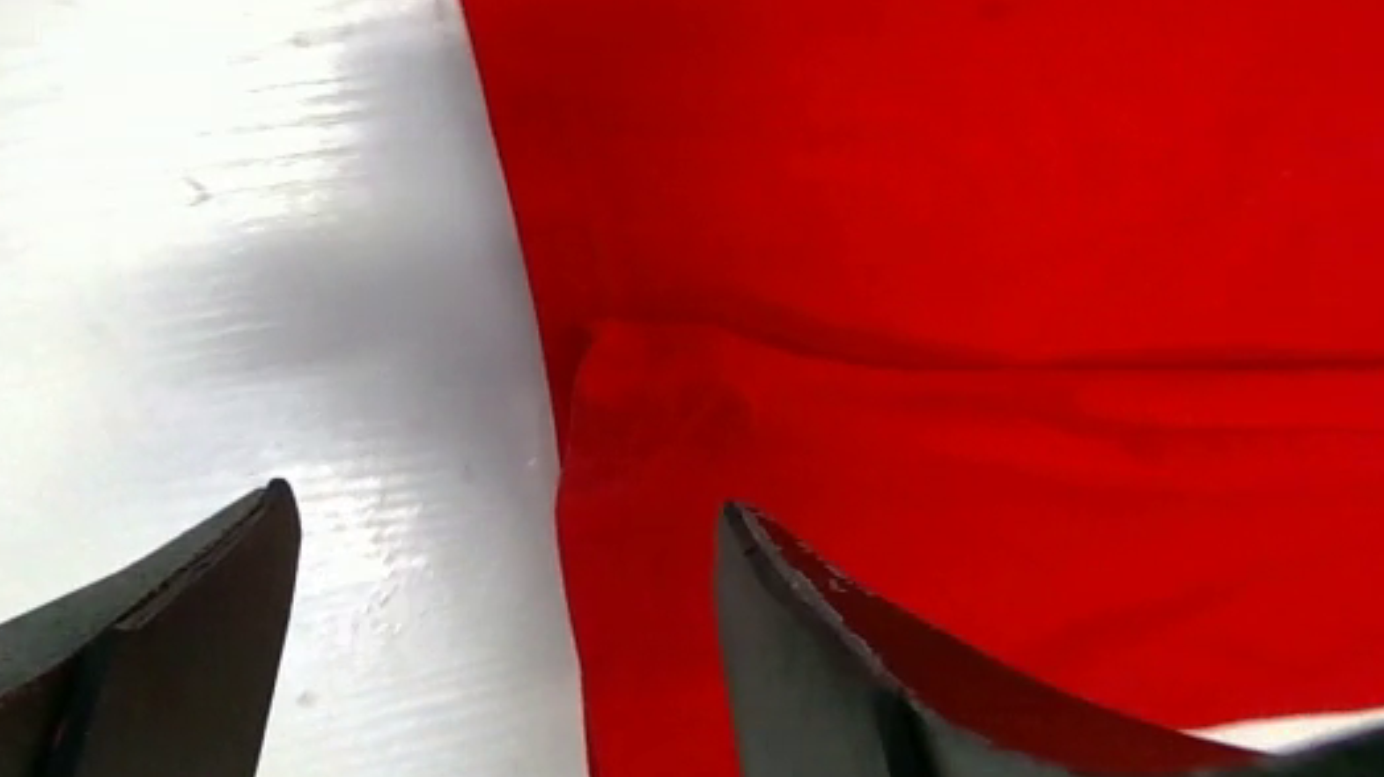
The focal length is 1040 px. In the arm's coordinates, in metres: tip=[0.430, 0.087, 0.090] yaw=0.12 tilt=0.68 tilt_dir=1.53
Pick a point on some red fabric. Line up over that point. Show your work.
Red fabric: pixel (938, 93)
Where the gripper would land: (477, 404)
Offset right in the picture ≈ 0.099 m
Offset up in the picture ≈ 0.067 m
Picture right, in the arm's axes = (cos(yaw), sin(yaw)) = (cos(0.12), sin(0.12)) = (0.993, 0.120)
Picture up, in the arm's axes = (-sin(yaw), cos(yaw)) = (-0.120, 0.993)
Move = offset right · picture right + offset up · picture up = 0.099 · (0.993, 0.120) + 0.067 · (-0.120, 0.993) = (0.090, 0.078) m
Target = tip + move = (0.430, 0.087) + (0.090, 0.078) = (0.520, 0.165) m
Distance to move = √(0.090² + 0.078²) = 0.119 m
Already lined up (within 0.02 m)? 0.119 ≥ 0.02, so no
